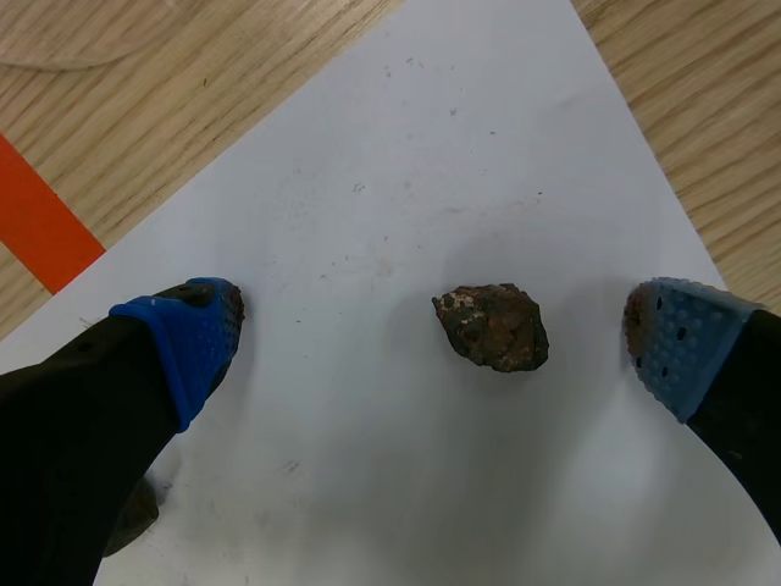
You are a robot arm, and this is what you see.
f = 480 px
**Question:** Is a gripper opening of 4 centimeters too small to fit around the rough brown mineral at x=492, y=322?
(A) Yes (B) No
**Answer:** B

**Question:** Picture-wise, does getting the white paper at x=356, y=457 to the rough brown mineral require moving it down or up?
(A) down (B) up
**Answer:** B

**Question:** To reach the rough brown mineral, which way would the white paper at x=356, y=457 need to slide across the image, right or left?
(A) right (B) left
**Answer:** A

